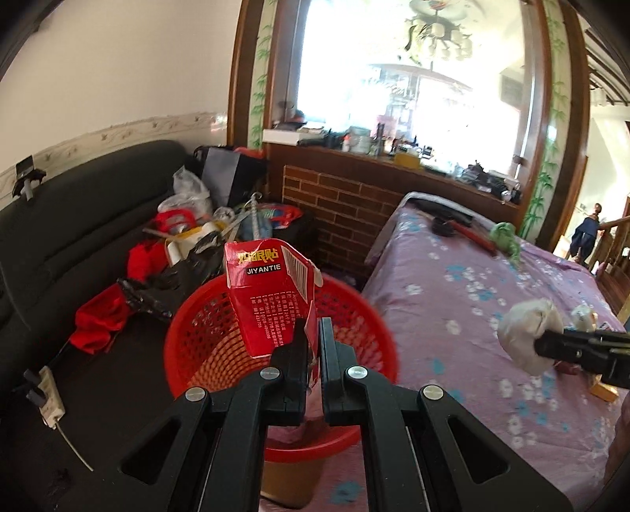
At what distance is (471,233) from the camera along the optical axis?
1.706 ft

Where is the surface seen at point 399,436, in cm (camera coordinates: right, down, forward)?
(2.3, 4.6, 4.9)

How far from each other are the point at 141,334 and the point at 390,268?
2.226ft

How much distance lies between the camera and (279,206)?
1071 mm

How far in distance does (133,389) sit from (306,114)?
4.519 ft

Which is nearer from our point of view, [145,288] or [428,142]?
[145,288]

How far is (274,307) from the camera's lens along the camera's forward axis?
0.358 ft

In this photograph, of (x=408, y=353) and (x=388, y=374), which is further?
(x=408, y=353)

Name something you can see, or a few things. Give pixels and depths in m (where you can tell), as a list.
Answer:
- black sofa (59, 220)
- red basket (221, 315): 0.249 m
- balled-up white cloth (523, 335)
- table (472, 315): 0.300 m
- red carton (267, 299): 0.108 m

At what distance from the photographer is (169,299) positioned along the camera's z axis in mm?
553

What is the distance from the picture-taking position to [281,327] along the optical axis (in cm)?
11.1

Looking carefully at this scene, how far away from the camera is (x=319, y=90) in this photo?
1032 millimetres

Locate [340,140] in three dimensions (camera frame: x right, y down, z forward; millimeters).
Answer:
(115, -529, 952)

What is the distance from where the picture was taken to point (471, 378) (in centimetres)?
20.9

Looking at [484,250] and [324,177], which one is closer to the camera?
[484,250]

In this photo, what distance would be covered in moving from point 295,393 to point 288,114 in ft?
4.36

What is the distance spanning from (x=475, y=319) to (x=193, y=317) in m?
0.37

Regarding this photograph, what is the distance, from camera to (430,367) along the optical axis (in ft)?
0.73
